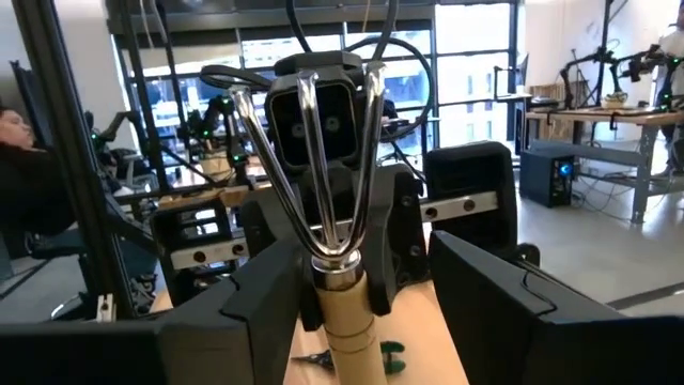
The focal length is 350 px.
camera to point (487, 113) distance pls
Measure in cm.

The depth is 487.9cm.

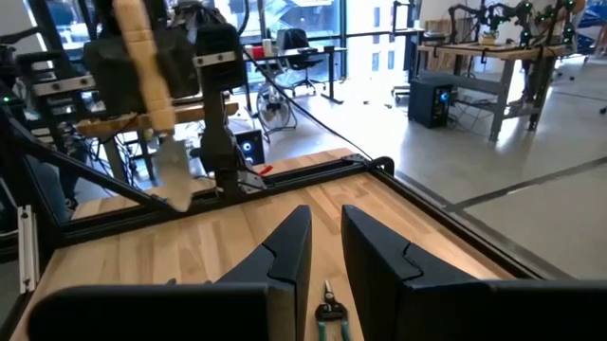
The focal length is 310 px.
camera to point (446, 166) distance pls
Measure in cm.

The depth is 265.7cm.

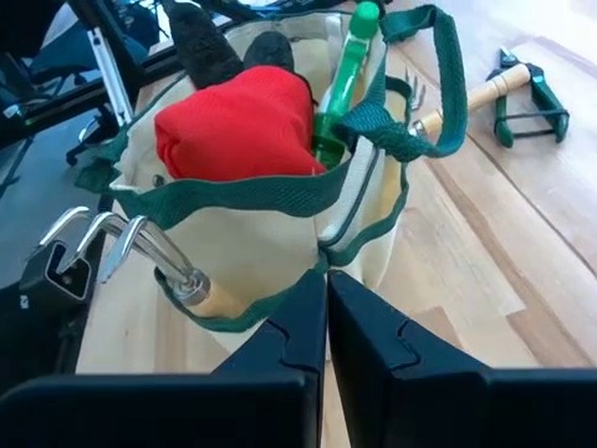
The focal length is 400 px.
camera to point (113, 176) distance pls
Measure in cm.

The depth is 19.1cm.

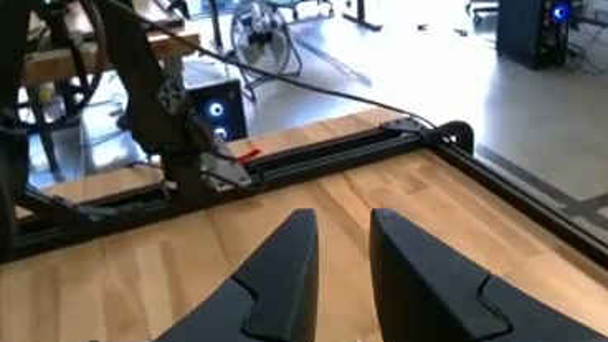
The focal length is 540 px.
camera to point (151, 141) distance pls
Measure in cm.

The depth is 66.6cm.

